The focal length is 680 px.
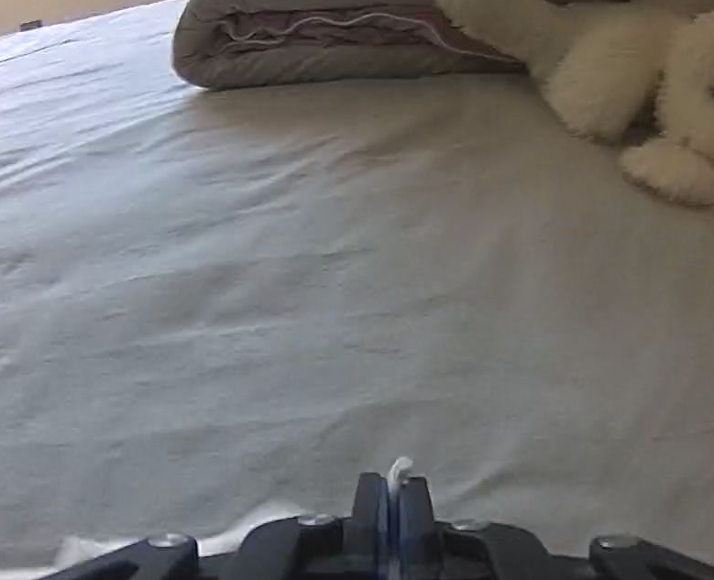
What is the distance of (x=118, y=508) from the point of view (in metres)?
0.243

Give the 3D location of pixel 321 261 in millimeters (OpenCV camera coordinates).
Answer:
(-20, -16, 373)

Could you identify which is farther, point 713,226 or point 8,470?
point 713,226

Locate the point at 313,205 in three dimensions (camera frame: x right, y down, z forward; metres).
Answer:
(-0.027, -0.053, 0.422)

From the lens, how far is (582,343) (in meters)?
0.296

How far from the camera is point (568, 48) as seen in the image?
49.7 cm

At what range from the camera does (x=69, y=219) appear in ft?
1.503

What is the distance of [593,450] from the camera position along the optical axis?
0.246 metres

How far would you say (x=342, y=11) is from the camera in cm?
63.4

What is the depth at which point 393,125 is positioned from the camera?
1.686 ft

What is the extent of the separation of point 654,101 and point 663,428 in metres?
0.290

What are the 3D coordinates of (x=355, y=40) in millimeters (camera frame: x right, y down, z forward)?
(-4, -250, 651)

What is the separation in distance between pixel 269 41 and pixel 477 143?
289 mm

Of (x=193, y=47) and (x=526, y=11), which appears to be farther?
(x=193, y=47)

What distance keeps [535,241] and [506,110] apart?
0.656 ft

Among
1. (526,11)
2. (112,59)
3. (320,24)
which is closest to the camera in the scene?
(526,11)

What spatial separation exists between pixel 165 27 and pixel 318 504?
1004 millimetres

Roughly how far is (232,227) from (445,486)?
23.2 centimetres

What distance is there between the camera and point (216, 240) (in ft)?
1.323

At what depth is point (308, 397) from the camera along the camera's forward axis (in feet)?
0.945

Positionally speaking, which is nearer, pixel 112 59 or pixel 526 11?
pixel 526 11

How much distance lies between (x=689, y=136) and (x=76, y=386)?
39.6 centimetres

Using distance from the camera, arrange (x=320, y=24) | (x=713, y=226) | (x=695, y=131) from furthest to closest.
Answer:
1. (x=320, y=24)
2. (x=695, y=131)
3. (x=713, y=226)
